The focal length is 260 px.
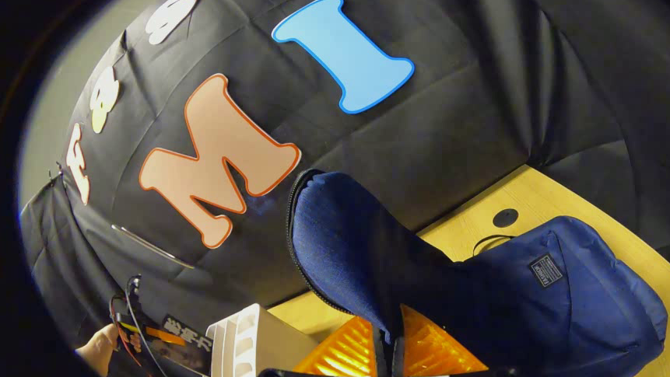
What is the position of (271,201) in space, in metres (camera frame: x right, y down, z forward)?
(-0.137, 0.030, 0.525)

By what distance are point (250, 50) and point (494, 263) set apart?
604 millimetres

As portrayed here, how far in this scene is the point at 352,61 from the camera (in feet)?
1.346

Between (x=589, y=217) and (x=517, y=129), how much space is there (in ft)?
0.882

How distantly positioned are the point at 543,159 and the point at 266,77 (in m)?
0.645

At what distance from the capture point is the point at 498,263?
26.0 cm

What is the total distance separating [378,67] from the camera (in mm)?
407

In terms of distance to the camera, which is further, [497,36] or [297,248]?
[497,36]

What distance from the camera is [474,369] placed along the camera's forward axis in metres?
0.058

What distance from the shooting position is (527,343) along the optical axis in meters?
0.146

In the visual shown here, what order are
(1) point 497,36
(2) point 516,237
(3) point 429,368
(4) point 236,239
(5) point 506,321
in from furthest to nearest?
(4) point 236,239, (1) point 497,36, (2) point 516,237, (5) point 506,321, (3) point 429,368

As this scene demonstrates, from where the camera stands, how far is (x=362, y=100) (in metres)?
0.432

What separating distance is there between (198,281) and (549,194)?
100.6cm

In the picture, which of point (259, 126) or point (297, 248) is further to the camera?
point (259, 126)

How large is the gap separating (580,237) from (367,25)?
53.5 cm

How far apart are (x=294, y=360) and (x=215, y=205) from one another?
408 millimetres

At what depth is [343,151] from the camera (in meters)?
0.472

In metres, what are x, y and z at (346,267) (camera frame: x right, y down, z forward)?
(0.005, 0.042, 0.114)

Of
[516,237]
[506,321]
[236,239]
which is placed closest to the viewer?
[506,321]

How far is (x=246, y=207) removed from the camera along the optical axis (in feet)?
1.762

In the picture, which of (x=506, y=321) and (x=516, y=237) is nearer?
(x=506, y=321)

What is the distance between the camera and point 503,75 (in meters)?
0.373

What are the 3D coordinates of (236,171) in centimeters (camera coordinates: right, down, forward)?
(-21.0, -4.3, 50.1)
